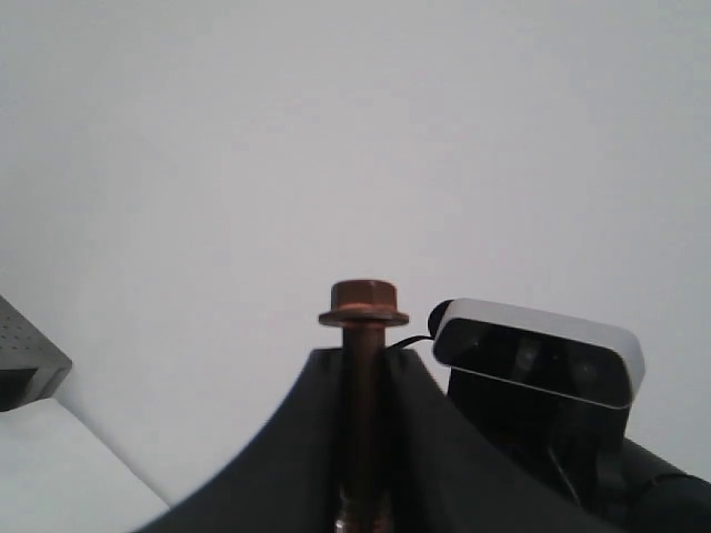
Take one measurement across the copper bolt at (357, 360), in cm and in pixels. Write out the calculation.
Real size ≈ 4.0 cm
Opposite edges: (342, 482), (368, 280)
Apparent size = √((368 - 342)² + (482 - 280)²) = 204 px
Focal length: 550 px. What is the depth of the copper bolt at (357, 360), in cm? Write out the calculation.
Distance = focal length × real size / apparent size = 550 × 4.0 / 204 = 10.8 cm
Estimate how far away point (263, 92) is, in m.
0.753
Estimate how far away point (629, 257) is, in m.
0.633
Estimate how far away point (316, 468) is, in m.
0.073
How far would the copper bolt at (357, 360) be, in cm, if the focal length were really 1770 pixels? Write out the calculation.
Distance = focal length × real size / apparent size = 1770 × 4.0 / 204 = 34.7 cm
